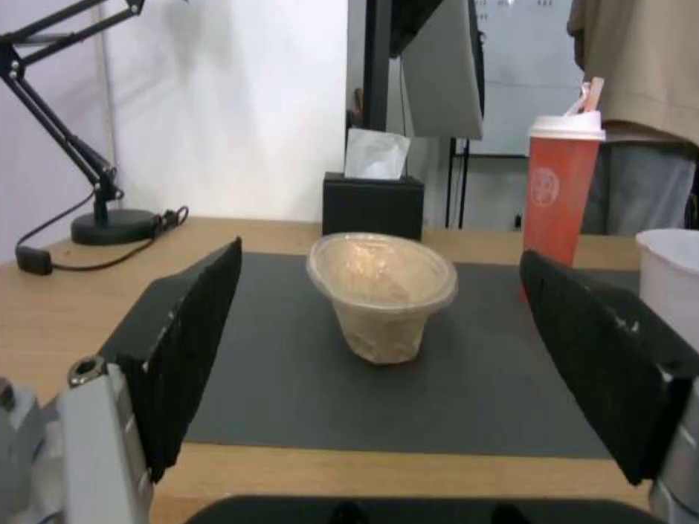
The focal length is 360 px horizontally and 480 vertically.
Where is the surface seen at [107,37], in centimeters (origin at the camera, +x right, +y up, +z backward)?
(-51.9, 36.1, -76.7)

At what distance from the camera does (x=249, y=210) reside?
836 mm

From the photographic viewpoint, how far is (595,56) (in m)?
1.084

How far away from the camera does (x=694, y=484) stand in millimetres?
70

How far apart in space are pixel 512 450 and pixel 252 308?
308 millimetres

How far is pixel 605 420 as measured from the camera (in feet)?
0.285

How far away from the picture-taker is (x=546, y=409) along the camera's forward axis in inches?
12.14

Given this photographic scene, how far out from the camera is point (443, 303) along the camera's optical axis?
30.0 cm

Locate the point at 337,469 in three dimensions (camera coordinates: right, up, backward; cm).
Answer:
(-0.8, -11.0, -25.5)

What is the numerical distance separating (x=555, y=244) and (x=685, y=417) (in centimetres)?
42.6

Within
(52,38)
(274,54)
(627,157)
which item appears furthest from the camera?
(627,157)

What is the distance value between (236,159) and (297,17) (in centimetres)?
26.6

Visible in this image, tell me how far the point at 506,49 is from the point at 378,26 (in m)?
1.894

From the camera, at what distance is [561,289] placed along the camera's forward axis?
10.0cm

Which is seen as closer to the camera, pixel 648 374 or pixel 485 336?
pixel 648 374

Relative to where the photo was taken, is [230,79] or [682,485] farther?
[230,79]

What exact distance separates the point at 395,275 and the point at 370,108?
597 millimetres

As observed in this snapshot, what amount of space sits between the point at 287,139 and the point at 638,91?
36.65 inches

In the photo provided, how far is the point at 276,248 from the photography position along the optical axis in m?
0.650

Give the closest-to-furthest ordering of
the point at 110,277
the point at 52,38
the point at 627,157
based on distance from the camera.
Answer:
the point at 110,277 → the point at 52,38 → the point at 627,157

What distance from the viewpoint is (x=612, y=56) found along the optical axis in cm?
100.6

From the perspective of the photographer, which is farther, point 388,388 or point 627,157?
point 627,157

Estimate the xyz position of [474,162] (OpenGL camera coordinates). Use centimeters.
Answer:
(91.6, 54.8, -262.9)
